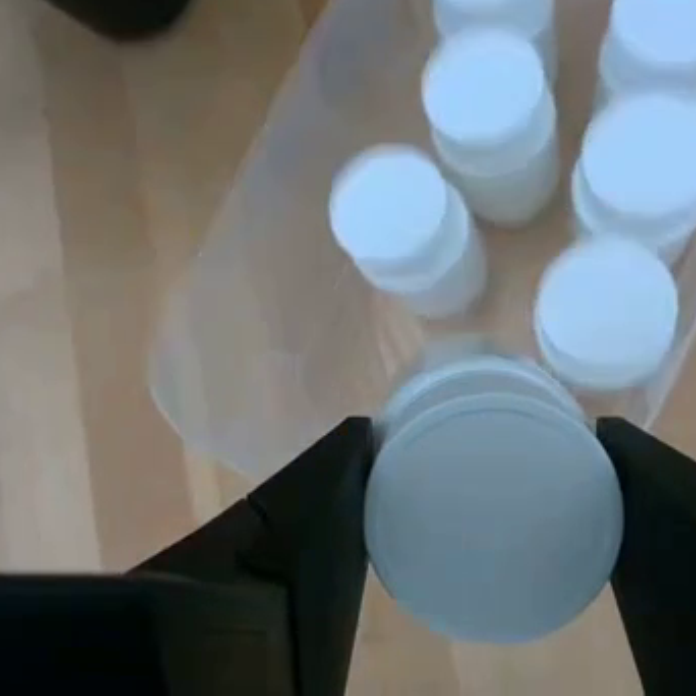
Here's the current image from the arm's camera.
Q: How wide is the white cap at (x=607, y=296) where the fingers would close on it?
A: Approx. 3.6 cm.
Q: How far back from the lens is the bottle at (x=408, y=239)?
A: Approx. 18.9 cm.
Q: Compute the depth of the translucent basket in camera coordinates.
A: Approx. 27.0 cm.
